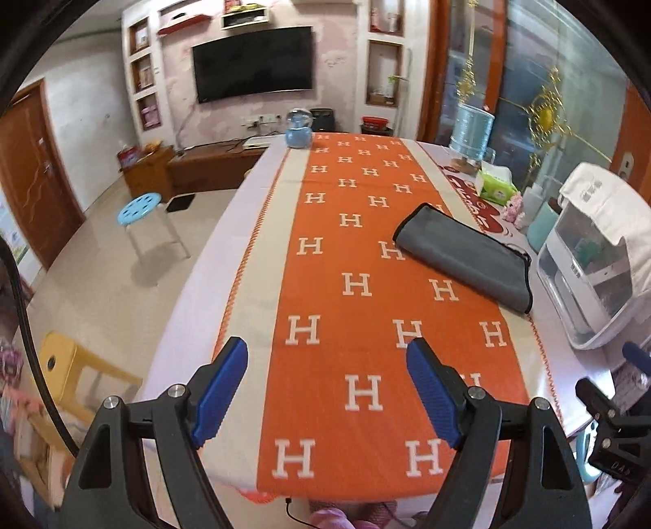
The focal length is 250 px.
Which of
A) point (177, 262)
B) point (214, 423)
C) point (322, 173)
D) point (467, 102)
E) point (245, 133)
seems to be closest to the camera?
point (214, 423)

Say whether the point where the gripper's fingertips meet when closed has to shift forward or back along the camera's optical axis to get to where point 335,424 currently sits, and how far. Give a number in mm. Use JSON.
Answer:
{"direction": "forward", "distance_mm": 122}

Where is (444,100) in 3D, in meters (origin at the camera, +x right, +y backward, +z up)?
(0.803, -1.228, 1.171)

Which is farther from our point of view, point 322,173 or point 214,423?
point 322,173

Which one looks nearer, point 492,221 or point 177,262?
point 492,221

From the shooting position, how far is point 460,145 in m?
0.695

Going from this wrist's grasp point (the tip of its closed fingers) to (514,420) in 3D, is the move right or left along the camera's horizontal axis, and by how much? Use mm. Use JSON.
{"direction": "right", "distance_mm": 67}

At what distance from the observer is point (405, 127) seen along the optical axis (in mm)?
1789

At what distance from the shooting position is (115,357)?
40.16 inches

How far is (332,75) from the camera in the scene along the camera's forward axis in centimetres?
166.2

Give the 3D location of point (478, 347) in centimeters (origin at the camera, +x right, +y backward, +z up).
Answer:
(23.2, -31.4, -10.8)

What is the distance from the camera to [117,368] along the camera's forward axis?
0.810m

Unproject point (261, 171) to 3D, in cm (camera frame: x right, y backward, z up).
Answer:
(-18.6, -68.7, 31.0)

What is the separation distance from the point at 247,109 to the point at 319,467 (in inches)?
99.92

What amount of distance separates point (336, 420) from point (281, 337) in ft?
0.441

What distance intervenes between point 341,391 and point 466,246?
0.372 metres

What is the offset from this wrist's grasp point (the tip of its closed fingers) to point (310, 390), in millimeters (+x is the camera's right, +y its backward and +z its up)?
(-17, -152, -104)

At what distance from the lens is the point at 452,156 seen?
0.872 m

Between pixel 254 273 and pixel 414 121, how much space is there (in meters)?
1.921

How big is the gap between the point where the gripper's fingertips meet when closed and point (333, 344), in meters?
0.204

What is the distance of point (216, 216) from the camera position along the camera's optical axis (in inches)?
72.59

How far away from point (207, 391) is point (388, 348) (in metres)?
0.285

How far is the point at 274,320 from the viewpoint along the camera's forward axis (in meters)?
0.351

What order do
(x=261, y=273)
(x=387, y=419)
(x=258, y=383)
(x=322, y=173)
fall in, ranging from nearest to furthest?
(x=387, y=419) < (x=258, y=383) < (x=261, y=273) < (x=322, y=173)

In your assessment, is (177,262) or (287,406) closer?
(287,406)

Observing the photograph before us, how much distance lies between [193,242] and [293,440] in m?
1.726

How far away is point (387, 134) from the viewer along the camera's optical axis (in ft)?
5.631
